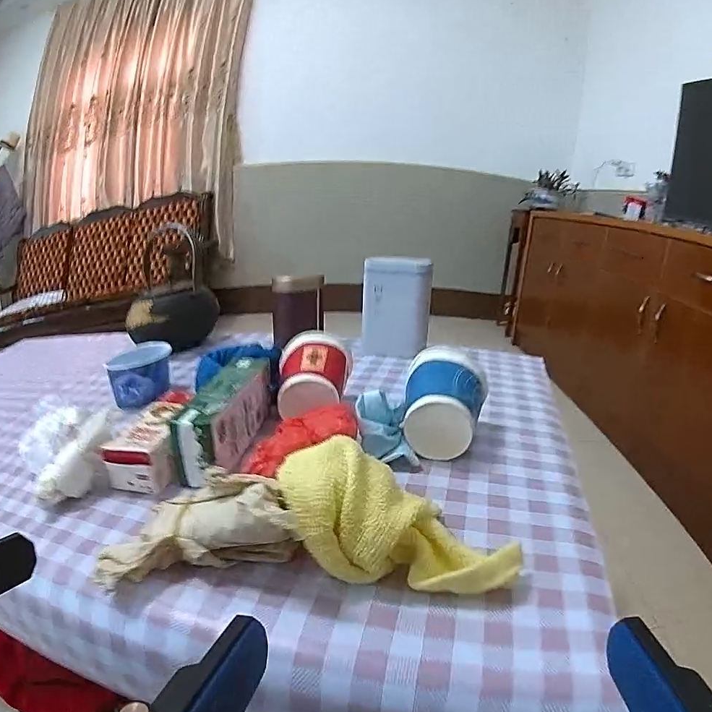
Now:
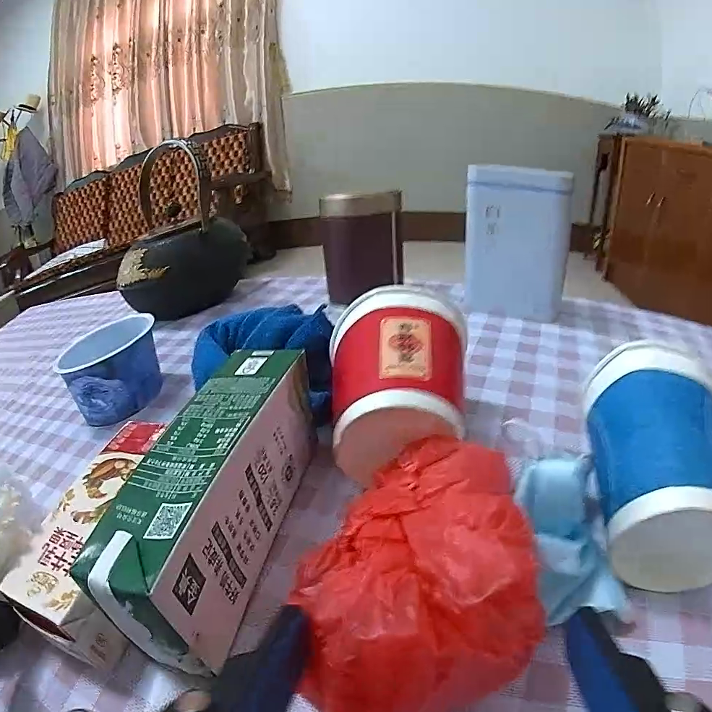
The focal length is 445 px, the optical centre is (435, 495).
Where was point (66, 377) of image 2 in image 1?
[112, 374]
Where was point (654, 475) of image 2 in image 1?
[420, 393]
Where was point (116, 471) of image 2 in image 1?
[168, 409]
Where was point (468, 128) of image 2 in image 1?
[395, 205]
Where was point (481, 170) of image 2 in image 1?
[372, 262]
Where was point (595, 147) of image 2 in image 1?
[509, 222]
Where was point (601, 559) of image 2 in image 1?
[402, 435]
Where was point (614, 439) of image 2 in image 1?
[410, 389]
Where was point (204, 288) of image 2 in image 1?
[190, 335]
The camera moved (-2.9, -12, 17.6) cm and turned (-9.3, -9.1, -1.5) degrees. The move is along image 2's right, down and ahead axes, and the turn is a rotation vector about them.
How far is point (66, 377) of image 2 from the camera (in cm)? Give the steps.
Same point in image 1: (112, 374)
Lens distortion: too large to triangulate
Estimated depth: about 20.8 cm
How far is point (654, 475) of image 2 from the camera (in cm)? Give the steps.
Same point in image 1: (420, 393)
Lens distortion: too large to triangulate
Estimated depth: about 13.3 cm
